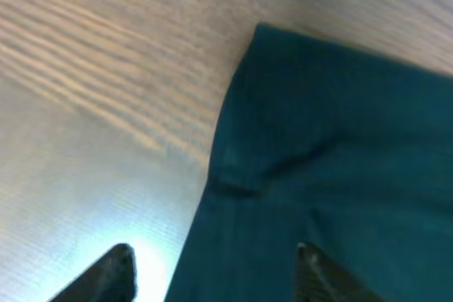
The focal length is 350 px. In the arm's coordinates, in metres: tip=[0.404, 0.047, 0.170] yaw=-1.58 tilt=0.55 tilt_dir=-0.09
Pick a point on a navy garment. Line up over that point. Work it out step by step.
Navy garment: pixel (382, 162)
Going straight down, the gripper lands at: (202, 201)
Error right in the picture ≈ 0.148 m
Error up in the picture ≈ 0.031 m
Picture right, in the arm's axes = (cos(yaw), sin(yaw)) = (cos(-1.58), sin(-1.58)) = (-0.009, -1.000)
Picture up, in the arm's axes = (-sin(yaw), cos(yaw)) = (1.000, -0.009)
Move = error right * picture right + error up * picture up = 0.148 * (-0.009, -1.000) + 0.031 * (1.000, -0.009) = (0.030, -0.148) m
Target = tip + move = (0.404, 0.047) + (0.030, -0.148) = (0.434, -0.101) m
Distance to move = sqrt(0.030^2 + (-0.148)^2) = 0.151 m
Lined up before the move (within 0.02 m)? 0.151 >= 0.02, so no
